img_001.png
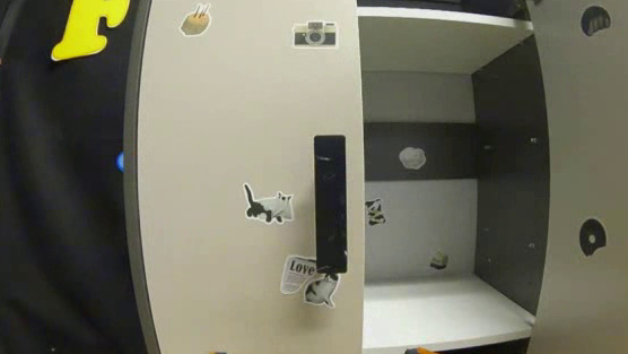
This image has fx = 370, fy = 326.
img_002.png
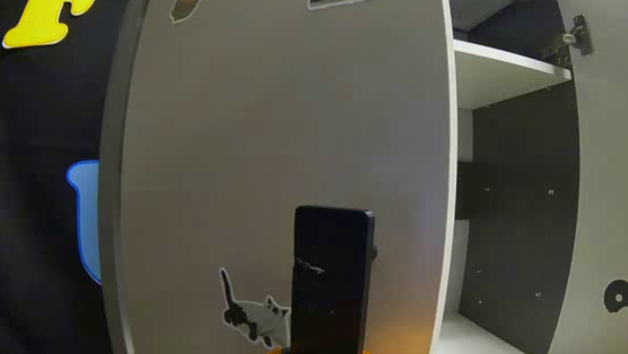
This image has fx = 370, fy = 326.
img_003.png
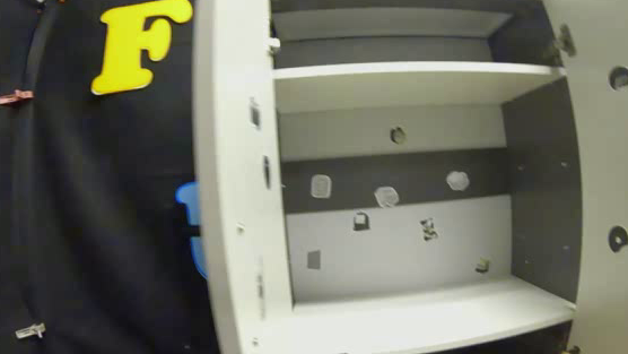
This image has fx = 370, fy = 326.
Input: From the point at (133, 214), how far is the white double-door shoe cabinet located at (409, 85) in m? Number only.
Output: 0.718
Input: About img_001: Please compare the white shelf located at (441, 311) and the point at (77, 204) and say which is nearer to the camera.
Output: white shelf located at (441, 311)
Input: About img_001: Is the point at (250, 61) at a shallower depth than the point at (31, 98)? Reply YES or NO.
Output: YES.
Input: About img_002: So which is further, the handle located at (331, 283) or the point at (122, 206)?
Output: point at (122, 206)
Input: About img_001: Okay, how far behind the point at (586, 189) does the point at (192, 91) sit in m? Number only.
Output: 0.079
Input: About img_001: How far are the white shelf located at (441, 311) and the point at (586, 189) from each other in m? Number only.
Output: 0.303
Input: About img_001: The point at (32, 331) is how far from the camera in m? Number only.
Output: 0.719
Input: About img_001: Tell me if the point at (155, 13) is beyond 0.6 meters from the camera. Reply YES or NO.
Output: NO.
